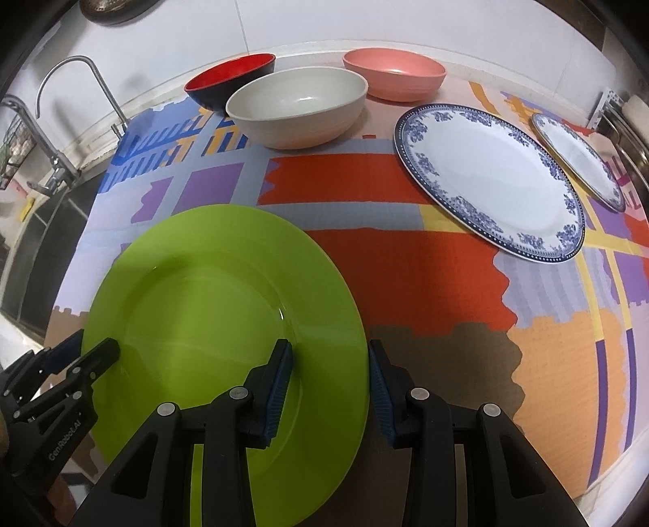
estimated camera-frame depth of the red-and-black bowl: 0.180 metres
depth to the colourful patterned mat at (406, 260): 0.149 metres
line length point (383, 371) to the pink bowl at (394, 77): 0.257 metres
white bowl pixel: (296, 110)
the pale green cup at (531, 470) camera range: Not in view
